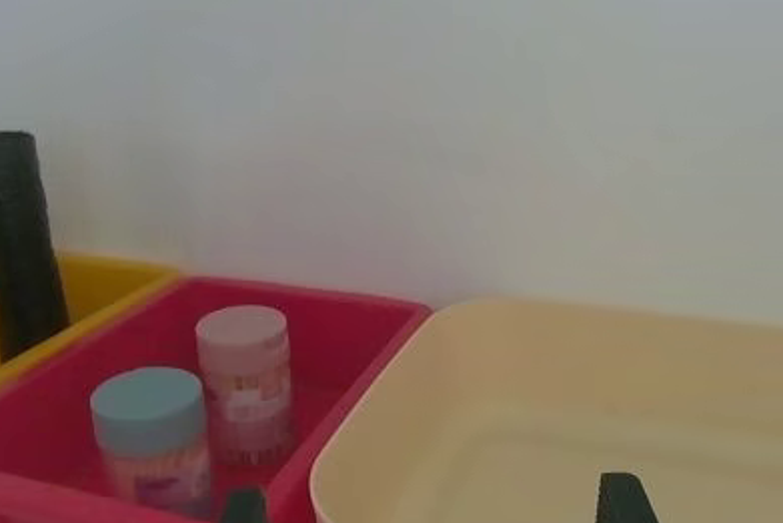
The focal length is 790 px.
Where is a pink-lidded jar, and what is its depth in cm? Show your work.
Position in the image: (245, 351)
Edges: (240, 307), (252, 463)
Size in the image = √((252 - 240)² + (463 - 307)²) = 156 px
Physical size ≈ 8.7 cm
Distance = focal length × physical size / size in the image = 790 × 8.7 / 156 = 44.1 cm
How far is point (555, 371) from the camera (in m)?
0.480
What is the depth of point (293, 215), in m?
0.511
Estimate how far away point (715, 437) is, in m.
0.458
